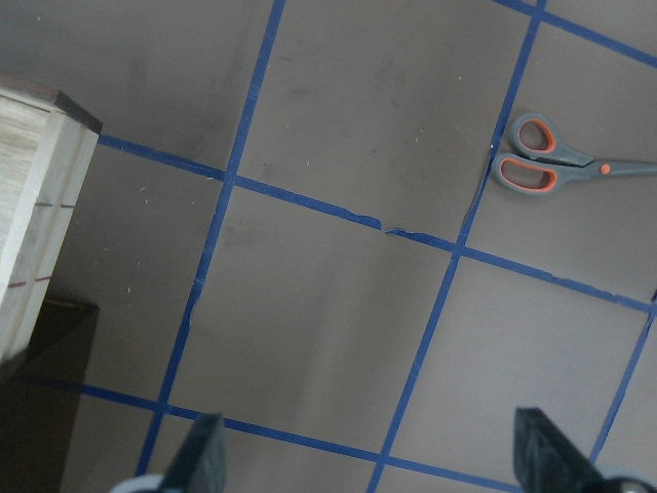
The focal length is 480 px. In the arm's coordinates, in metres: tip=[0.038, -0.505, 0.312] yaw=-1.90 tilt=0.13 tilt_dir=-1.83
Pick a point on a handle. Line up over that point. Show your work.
Handle: pixel (555, 151)
Spot straight below the gripper: (304, 276)
Offset right in the picture ≈ 0.257 m
Offset up in the picture ≈ 0.121 m
Picture right, in the arm's axes = (cos(yaw), sin(yaw)) = (cos(-1.90), sin(-1.90)) = (-0.323, -0.946)
Picture up, in the arm's axes = (-sin(yaw), cos(yaw)) = (0.946, -0.323)
Move = offset right · picture right + offset up · picture up = 0.257 · (-0.323, -0.946) + 0.121 · (0.946, -0.323) = (0.031, -0.282) m
Goal = tip + move = (0.038, -0.505) + (0.031, -0.282) = (0.069, -0.787) m
Length of the move = √(0.031² + (-0.282)²) = 0.284 m
Lined up to begin with (within 0.02 m)? 0.284 ≥ 0.02, so no
